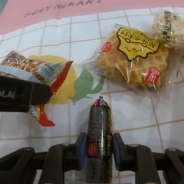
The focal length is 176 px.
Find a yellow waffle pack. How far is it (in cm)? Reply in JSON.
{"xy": [131, 57], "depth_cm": 19.3}
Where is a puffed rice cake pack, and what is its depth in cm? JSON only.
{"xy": [175, 33], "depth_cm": 19.3}
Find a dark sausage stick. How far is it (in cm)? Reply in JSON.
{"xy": [100, 125], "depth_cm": 13.4}
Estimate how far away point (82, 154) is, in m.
0.099
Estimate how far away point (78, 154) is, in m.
0.093
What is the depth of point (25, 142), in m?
0.187
